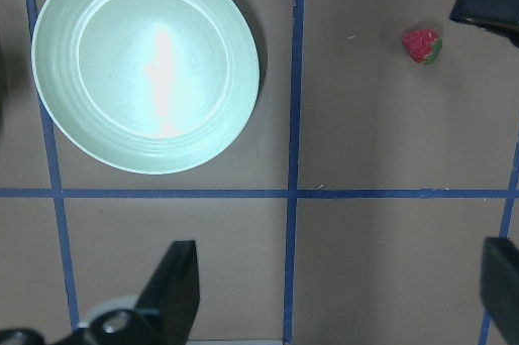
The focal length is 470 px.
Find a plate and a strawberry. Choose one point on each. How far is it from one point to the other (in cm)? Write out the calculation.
Plate: at (145, 59), depth ≈ 43.4 cm
Strawberry: at (423, 43), depth ≈ 42.8 cm
Offset in the image plane ≈ 25.4 cm
Depth offset = 43.4 - 42.8 = 0.6 cm
Distance = √(offset in the image plane² + depth offset²) = √(25.4² + 0.6²) = 25.4 cm
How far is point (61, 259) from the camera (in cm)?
50.1
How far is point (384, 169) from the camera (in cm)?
49.3
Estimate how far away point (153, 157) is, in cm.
45.4
